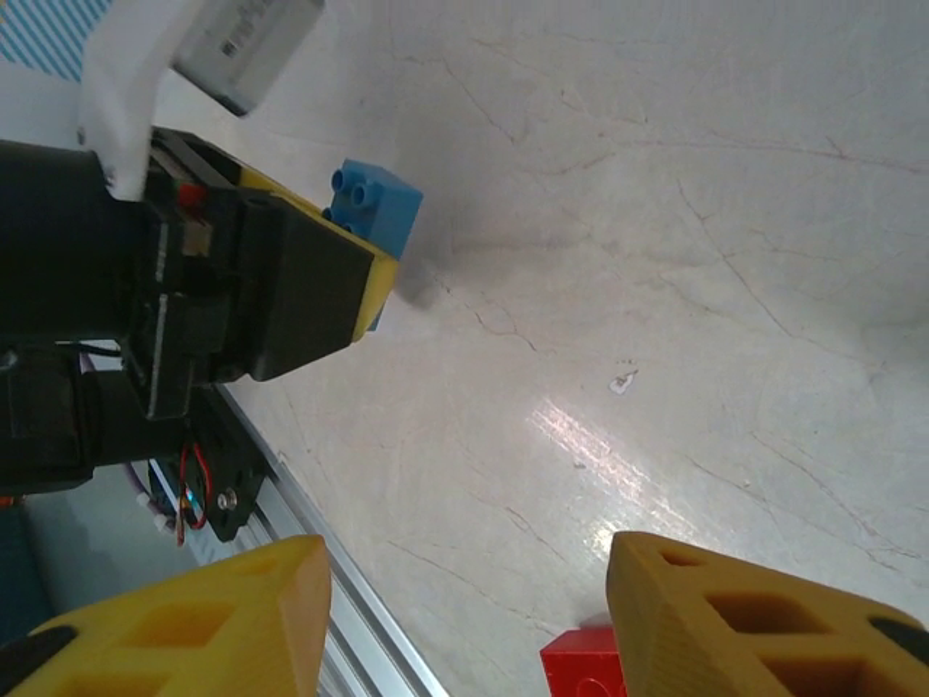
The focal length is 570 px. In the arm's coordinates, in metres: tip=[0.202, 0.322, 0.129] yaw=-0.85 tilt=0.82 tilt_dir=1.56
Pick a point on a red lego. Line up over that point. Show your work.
Red lego: pixel (582, 659)
Spot straight below the gripper: (694, 471)
Error right in the picture ≈ -0.031 m
Error up in the picture ≈ -0.062 m
Picture right, in the arm's axes = (cos(yaw), sin(yaw)) = (cos(-0.85), sin(-0.85)) = (0.660, -0.751)
Picture up, in the arm's axes = (-sin(yaw), cos(yaw)) = (0.751, 0.660)
Move = error right × picture right + error up × picture up = -0.031 × (0.660, -0.751) + (-0.062) × (0.751, 0.660) = (-0.067, -0.018) m
New position = tip + move = (0.202, 0.322) + (-0.067, -0.018) = (0.135, 0.304) m
Distance to move = √((-0.067)² + (-0.018)²) = 0.069 m
Lined up before the move (within 0.02 m)? 0.069 ≥ 0.02, so no
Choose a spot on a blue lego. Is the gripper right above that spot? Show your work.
Blue lego: pixel (375, 204)
Spot straight below the gripper: (694, 471)
Error right in the picture ≈ -0.101 m
Error up in the picture ≈ 0.098 m
Picture right, in the arm's axes = (cos(yaw), sin(yaw)) = (cos(-0.85), sin(-0.85)) = (0.660, -0.751)
Picture up, in the arm's axes = (-sin(yaw), cos(yaw)) = (0.751, 0.660)
Move = error right × picture right + error up × picture up = -0.101 × (0.660, -0.751) + 0.098 × (0.751, 0.660) = (0.007, 0.141) m
New position = tip + move = (0.202, 0.322) + (0.007, 0.141) = (0.209, 0.463) m
Distance to move = √(0.007² + 0.141²) = 0.141 m
Lined up (within 0.02 m)? 0.141 ≥ 0.02, so no
